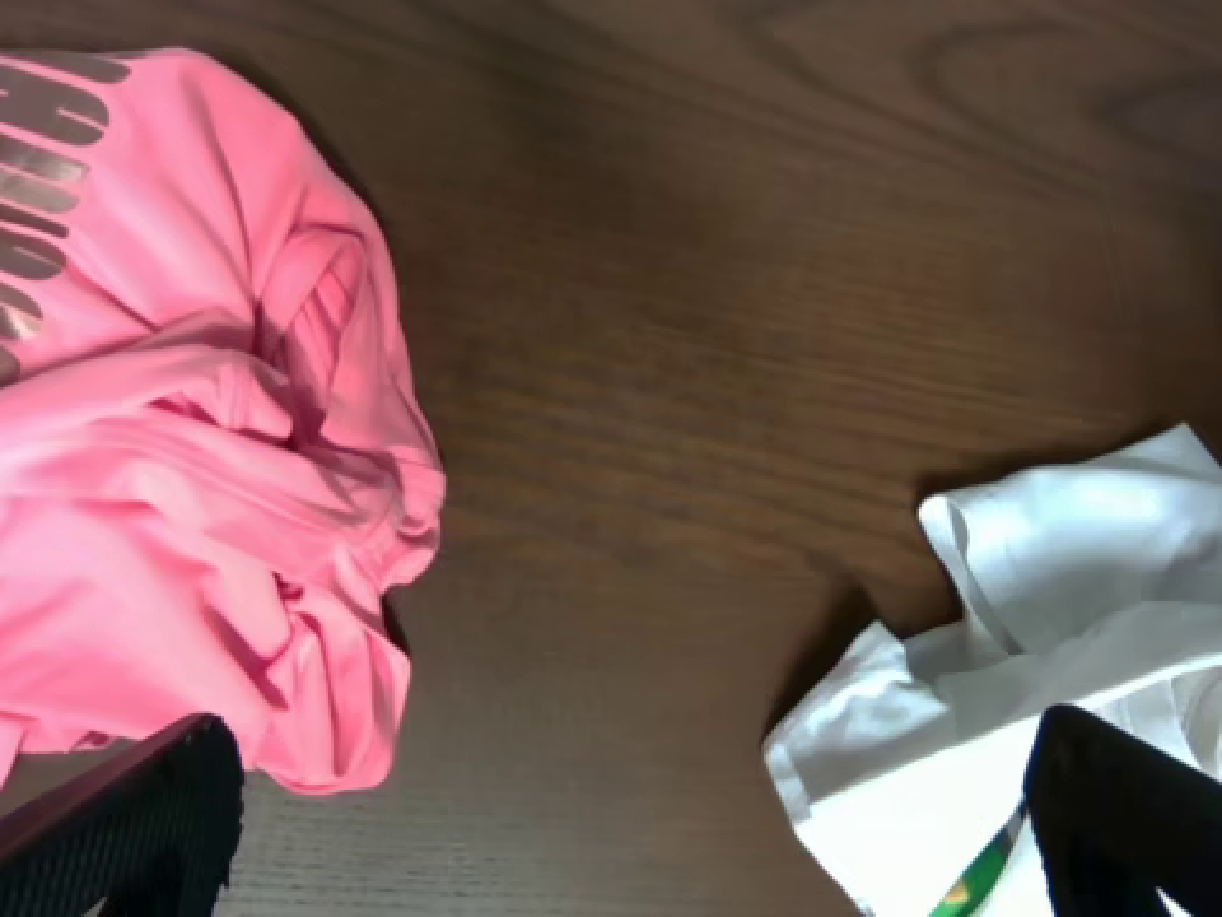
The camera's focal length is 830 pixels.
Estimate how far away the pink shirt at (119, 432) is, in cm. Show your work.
True size ≈ 21.1 cm
Endpoints: (119, 57), (119, 734)
Size in pixels = 734 - 57 = 677 px
Distance from the camera = focal length × true size / size in pixels = 830 × 21.1 / 677 = 25.9 cm
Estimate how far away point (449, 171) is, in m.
0.33
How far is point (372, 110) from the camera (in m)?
0.32
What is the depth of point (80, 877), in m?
0.07
